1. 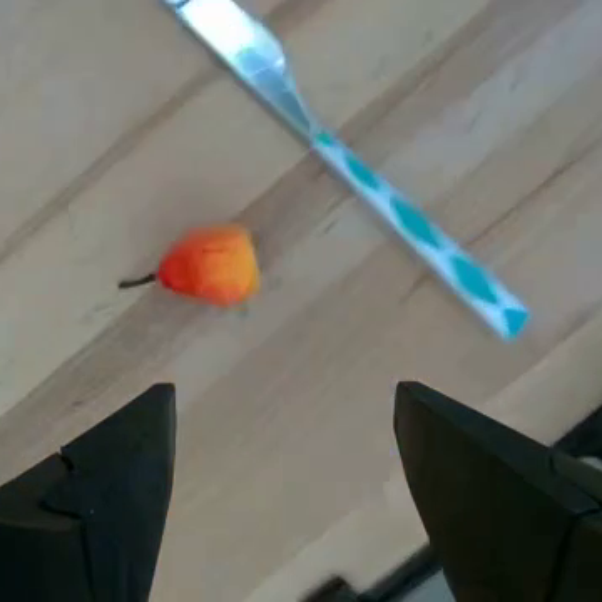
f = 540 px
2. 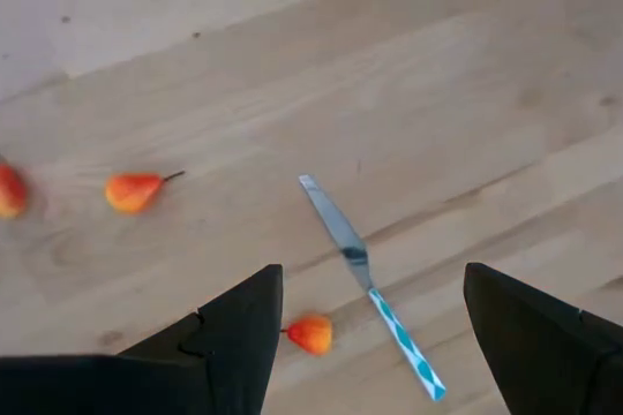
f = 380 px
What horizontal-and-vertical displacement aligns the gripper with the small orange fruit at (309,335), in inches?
It needs 1.3 inches left and 5.2 inches down.

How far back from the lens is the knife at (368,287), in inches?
About 12.0 inches from the camera.

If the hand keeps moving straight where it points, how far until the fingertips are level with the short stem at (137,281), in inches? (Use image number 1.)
4.0 inches.

